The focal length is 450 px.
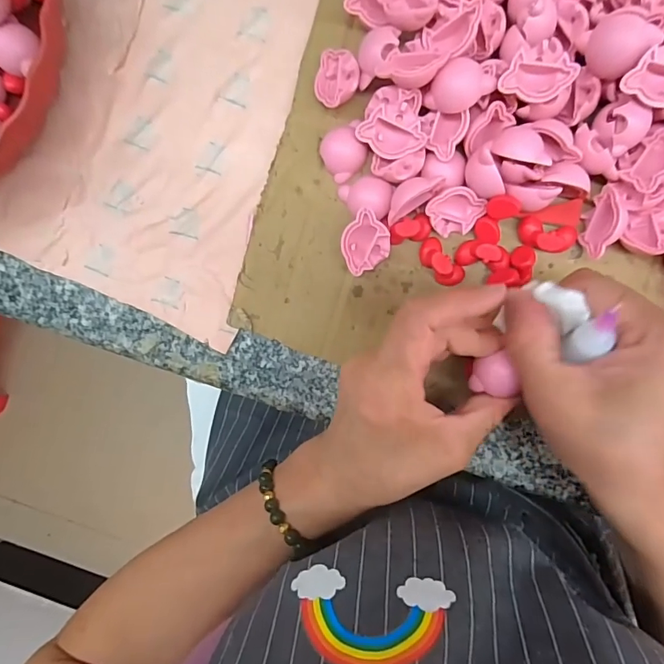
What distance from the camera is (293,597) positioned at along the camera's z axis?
19.4cm

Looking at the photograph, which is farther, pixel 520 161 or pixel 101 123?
pixel 101 123

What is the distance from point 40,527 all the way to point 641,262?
1947 mm

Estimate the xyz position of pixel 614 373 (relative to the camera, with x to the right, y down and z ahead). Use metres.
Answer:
(0.120, 0.018, 0.193)

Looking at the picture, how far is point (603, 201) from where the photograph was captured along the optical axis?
0.250 meters

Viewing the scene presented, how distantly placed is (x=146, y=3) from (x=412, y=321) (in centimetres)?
27.3

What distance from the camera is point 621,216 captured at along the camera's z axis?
24.2 centimetres

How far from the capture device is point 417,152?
0.257m

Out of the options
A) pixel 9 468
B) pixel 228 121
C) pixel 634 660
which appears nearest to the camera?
pixel 634 660

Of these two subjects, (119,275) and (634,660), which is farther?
(119,275)

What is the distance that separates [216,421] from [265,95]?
275 millimetres

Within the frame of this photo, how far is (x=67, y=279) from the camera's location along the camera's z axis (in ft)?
0.984

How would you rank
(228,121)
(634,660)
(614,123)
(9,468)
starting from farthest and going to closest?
(9,468)
(228,121)
(614,123)
(634,660)

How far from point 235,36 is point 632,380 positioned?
29.4cm

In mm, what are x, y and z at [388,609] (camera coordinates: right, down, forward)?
(23, 114, 185)

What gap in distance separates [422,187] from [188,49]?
17.9 cm

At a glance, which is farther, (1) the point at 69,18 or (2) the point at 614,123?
(1) the point at 69,18

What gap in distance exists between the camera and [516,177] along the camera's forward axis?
247 mm

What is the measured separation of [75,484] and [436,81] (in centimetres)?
205.3

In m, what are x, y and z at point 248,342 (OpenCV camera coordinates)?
(-0.054, 0.007, 0.290)

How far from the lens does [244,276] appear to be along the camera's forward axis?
11.16 inches

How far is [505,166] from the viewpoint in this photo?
0.247 metres

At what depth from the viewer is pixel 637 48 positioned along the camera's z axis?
21.9 centimetres
